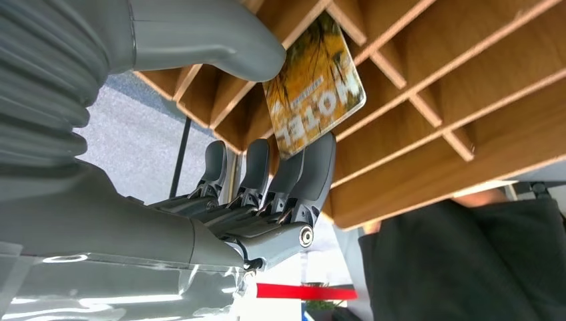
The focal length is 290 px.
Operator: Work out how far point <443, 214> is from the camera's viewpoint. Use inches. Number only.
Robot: 26.1
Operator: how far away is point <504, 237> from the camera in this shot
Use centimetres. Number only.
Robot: 59.4
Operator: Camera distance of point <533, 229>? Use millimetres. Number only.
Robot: 571
